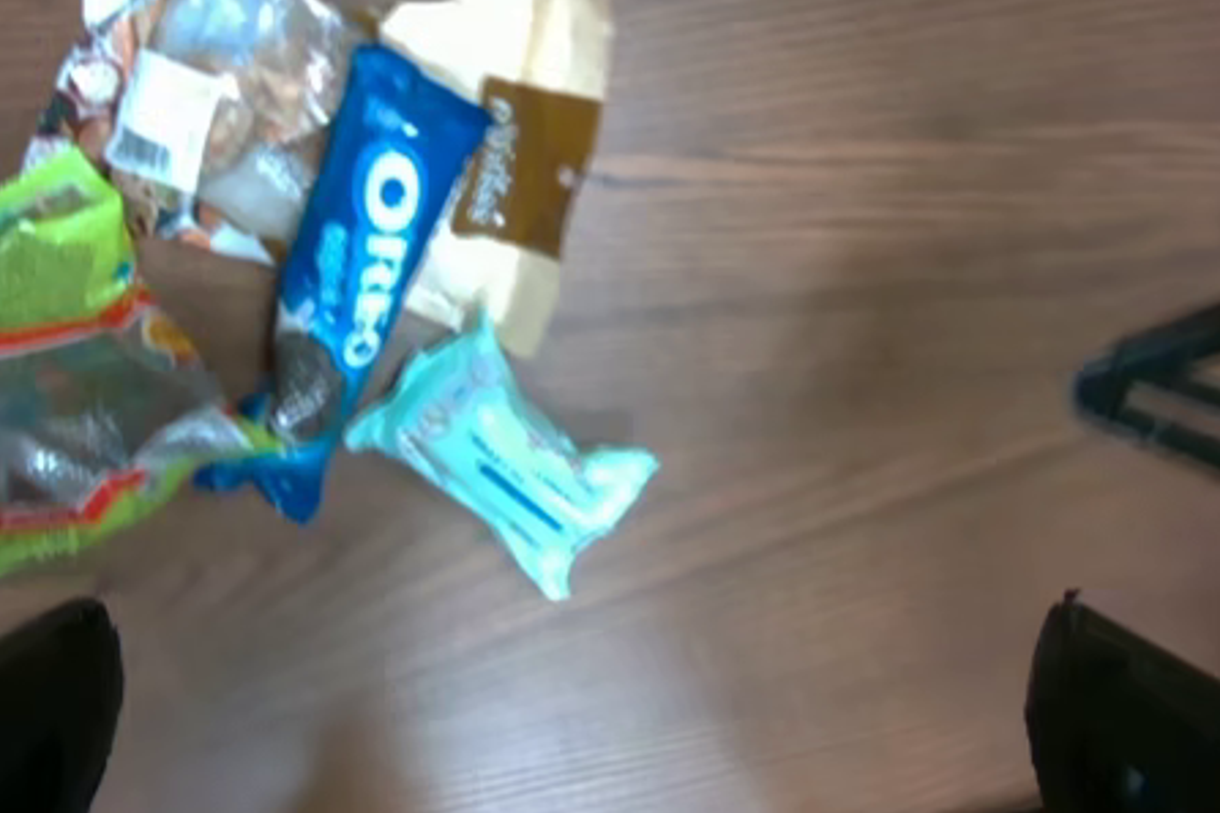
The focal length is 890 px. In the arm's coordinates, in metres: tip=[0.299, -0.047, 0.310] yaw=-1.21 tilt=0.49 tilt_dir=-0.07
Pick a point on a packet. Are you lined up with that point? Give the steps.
Packet: pixel (454, 424)
Going straight down, the gripper lands at: (415, 408)
Offset right in the picture ≈ 0.016 m
Offset up in the picture ≈ -0.006 m
Picture right, in the arm's axes = (cos(yaw), sin(yaw)) = (cos(-1.21), sin(-1.21)) = (0.353, -0.936)
Picture up, in the arm's axes = (-sin(yaw), cos(yaw)) = (0.936, 0.353)
Move = offset right × picture right + offset up × picture up = 0.016 × (0.353, -0.936) + (-0.006) × (0.936, 0.353) = (0.000, -0.017) m
New position = tip + move = (0.299, -0.047) + (0.000, -0.017) = (0.299, -0.064) m
Distance to move = √(0.000² + (-0.017)²) = 0.017 m
Lined up (within 0.02 m)? 0.017 < 0.02, so yes
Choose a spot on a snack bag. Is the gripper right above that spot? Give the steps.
Snack bag: pixel (4, 336)
Going straight down, the gripper lands at: (415, 408)
Offset right in the picture ≈ -0.148 m
Offset up in the picture ≈ 0.029 m
Picture right, in the arm's axes = (cos(yaw), sin(yaw)) = (cos(-1.21), sin(-1.21)) = (0.353, -0.936)
Picture up, in the arm's axes = (-sin(yaw), cos(yaw)) = (0.936, 0.353)
Move = offset right × picture right + offset up × picture up = -0.148 × (0.353, -0.936) + 0.029 × (0.936, 0.353) = (-0.025, 0.149) m
New position = tip + move = (0.299, -0.047) + (-0.025, 0.149) = (0.274, 0.102) m
Distance to move = √((-0.025)² + 0.149²) = 0.151 m
Lined up (within 0.02 m)? 0.151 ≥ 0.02, so no
